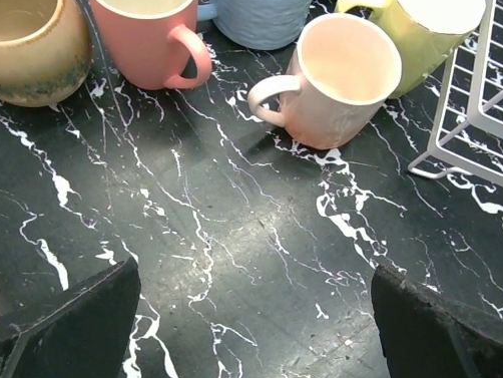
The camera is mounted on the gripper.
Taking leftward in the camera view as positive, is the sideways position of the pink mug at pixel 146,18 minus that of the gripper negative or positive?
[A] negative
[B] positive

[B]

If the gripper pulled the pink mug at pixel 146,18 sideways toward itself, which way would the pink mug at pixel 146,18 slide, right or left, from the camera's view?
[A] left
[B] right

[B]

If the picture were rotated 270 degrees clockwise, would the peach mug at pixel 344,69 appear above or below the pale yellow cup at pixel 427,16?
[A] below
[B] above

[A]

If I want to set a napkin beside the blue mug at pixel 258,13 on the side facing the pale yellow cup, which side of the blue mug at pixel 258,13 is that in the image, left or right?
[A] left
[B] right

[B]

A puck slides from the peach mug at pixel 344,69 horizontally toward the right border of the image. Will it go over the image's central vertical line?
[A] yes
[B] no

[B]

